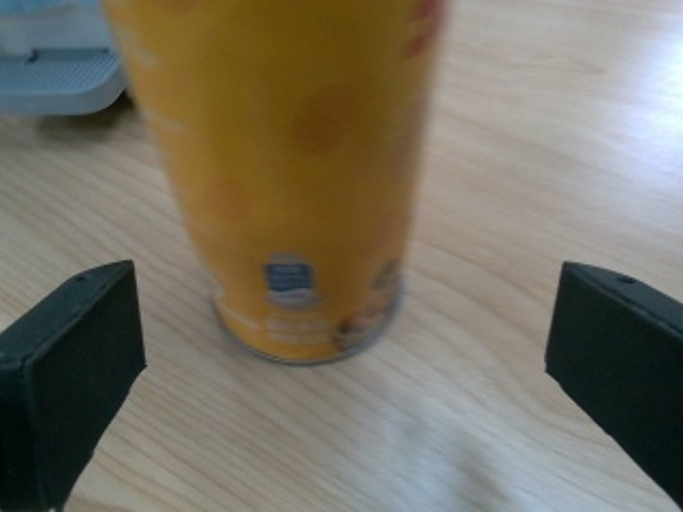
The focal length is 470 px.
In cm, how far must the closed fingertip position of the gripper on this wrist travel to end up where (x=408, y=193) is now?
2.8

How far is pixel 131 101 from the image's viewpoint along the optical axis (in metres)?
0.24

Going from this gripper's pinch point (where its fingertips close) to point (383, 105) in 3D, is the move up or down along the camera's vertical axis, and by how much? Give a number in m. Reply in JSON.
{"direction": "up", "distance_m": 0.034}

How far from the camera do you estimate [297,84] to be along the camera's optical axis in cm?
7.4

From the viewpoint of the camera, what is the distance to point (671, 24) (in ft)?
0.88

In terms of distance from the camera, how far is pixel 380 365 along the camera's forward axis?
147mm

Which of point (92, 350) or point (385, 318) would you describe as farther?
point (385, 318)

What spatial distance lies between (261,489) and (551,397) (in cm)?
8.8

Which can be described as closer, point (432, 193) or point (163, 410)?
point (163, 410)

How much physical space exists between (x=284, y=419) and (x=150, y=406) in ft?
0.14

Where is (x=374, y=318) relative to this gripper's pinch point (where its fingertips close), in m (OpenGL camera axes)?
(0.011, -0.013, -0.030)

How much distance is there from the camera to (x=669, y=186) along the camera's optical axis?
19.3cm

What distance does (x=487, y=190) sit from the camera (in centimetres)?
19.3

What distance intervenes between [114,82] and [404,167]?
0.16m

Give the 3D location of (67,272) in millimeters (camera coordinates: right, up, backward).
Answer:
(-105, -6, -169)

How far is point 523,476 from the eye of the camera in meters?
0.13

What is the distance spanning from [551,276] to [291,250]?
0.10 m

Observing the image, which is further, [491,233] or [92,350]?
[491,233]

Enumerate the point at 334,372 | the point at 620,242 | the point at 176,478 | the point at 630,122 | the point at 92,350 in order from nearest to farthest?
the point at 92,350 → the point at 176,478 → the point at 334,372 → the point at 620,242 → the point at 630,122

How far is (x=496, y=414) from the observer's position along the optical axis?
5.45 inches

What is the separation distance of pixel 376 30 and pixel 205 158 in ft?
0.13

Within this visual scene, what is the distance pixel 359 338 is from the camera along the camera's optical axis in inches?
5.69

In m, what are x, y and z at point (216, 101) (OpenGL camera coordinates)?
(-0.021, 0.026, -0.076)

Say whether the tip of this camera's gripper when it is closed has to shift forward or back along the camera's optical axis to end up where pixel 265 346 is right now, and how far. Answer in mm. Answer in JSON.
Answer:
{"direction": "forward", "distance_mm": 29}

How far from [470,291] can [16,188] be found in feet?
0.65

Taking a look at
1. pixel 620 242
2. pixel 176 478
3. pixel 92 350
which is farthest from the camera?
pixel 620 242

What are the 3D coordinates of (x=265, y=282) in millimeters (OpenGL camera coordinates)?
(-19, -7, -115)
